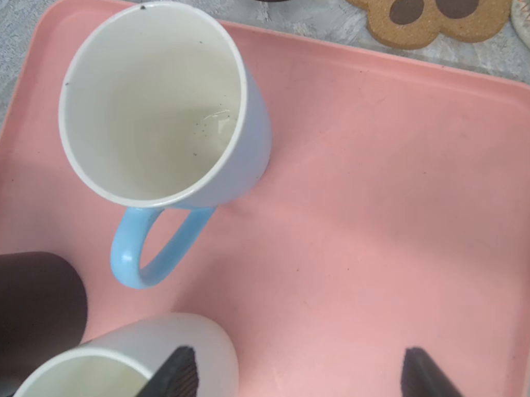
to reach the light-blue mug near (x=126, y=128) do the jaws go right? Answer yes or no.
No.
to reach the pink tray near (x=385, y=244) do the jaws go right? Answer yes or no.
Yes.
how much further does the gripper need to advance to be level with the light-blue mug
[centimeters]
10.9 cm.
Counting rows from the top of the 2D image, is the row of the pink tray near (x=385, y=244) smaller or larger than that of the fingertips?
Smaller.
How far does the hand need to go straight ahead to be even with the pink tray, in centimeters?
12.2 cm.
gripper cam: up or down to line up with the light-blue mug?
Up.
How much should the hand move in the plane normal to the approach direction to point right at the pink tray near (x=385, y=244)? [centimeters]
Right: 5.3 cm, then down: 5.6 cm.
